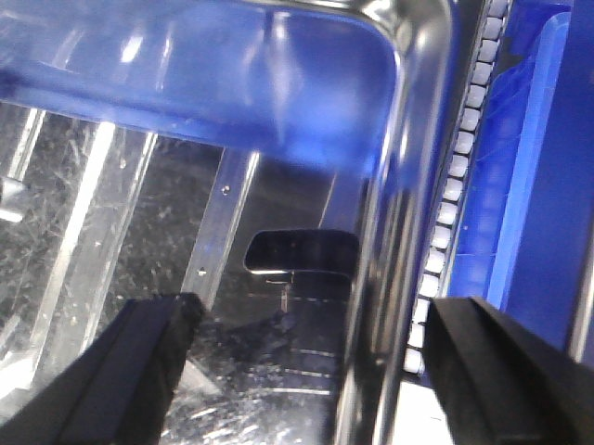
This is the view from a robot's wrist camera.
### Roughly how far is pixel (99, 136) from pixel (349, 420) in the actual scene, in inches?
roughly 6.7 inches

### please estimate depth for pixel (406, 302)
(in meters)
roughly 0.149 meters

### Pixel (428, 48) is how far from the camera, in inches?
roughly 6.8 inches

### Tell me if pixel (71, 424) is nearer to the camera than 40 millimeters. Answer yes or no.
no

